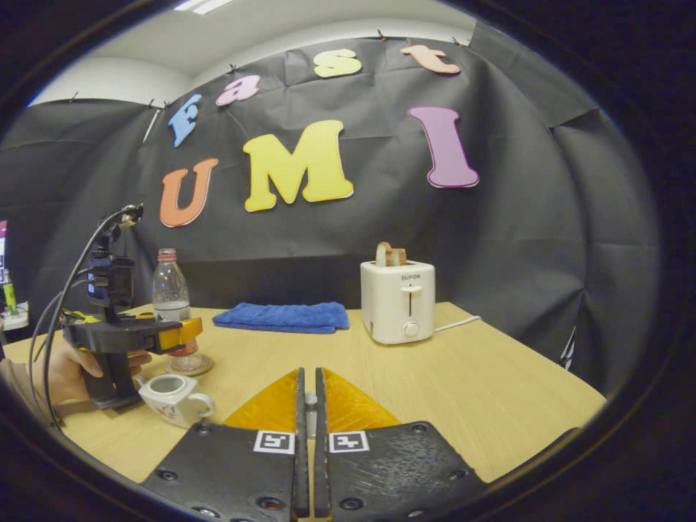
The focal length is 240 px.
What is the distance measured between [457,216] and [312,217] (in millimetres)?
411

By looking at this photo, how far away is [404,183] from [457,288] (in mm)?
369

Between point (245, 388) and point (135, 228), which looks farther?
point (135, 228)

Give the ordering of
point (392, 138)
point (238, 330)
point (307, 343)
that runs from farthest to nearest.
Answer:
point (392, 138), point (238, 330), point (307, 343)

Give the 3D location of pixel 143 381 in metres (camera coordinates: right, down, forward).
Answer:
(-0.215, 0.151, 0.141)

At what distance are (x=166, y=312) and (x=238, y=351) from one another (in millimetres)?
182

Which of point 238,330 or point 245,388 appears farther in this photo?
point 238,330

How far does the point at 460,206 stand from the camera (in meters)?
0.57

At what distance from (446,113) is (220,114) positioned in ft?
3.03

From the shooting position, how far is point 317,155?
25.33 inches

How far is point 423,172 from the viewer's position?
0.57m

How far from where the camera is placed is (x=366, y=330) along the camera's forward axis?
1.684 ft

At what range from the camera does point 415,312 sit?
400 mm

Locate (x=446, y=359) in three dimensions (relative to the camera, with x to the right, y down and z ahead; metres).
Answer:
(0.170, 0.180, 0.326)

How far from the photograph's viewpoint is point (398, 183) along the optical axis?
595mm

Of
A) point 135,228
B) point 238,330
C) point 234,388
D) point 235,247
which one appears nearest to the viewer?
point 234,388

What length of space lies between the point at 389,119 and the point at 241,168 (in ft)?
1.77

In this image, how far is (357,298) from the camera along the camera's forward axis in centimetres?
65.9

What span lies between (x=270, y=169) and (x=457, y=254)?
64.6cm

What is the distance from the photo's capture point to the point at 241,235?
69.4cm

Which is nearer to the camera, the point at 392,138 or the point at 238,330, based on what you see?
the point at 238,330

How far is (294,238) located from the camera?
2.182ft

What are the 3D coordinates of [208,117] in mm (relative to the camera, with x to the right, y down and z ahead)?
(-615, -788, 737)
